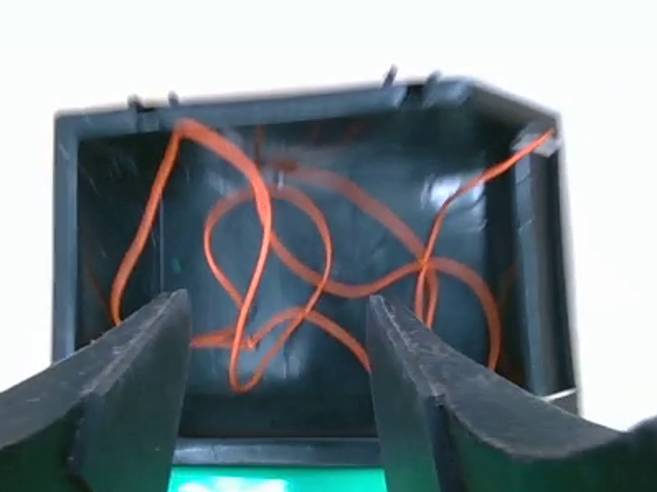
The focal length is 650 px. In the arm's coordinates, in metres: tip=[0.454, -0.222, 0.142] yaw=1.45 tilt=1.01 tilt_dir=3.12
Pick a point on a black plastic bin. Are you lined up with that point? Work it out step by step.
Black plastic bin: at (408, 142)
Where the gripper would land, going straight down: (335, 308)
Gap right in the picture ≈ 0.032 m
Gap up in the picture ≈ 0.062 m
Picture right, in the arm's axes = (cos(yaw), sin(yaw)) = (cos(1.45), sin(1.45)) = (0.121, 0.993)
Picture up, in the arm's axes = (-sin(yaw), cos(yaw)) = (-0.993, 0.121)
Move = gap right · picture right + gap up · picture up = 0.032 · (0.121, 0.993) + 0.062 · (-0.993, 0.121) = (-0.058, 0.039) m
New position = tip + move = (0.454, -0.222) + (-0.058, 0.039) = (0.396, -0.183) m
Distance to move = √((-0.058)² + 0.039²) = 0.070 m
Lined up (within 0.02 m)? 0.070 ≥ 0.02, so no
